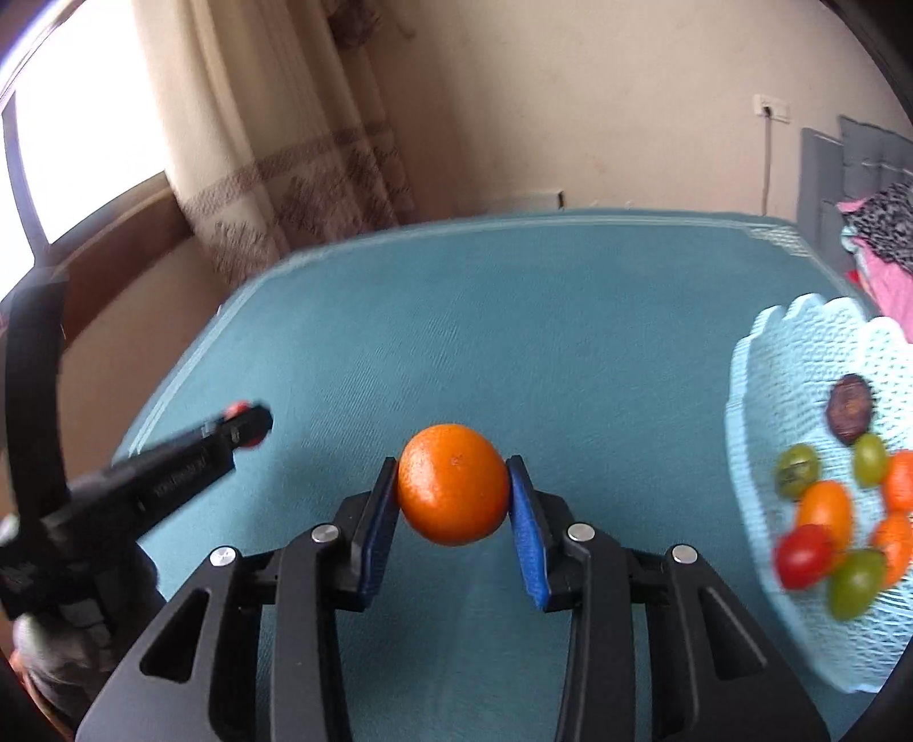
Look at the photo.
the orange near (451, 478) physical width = 34 mm
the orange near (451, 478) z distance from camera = 99 mm
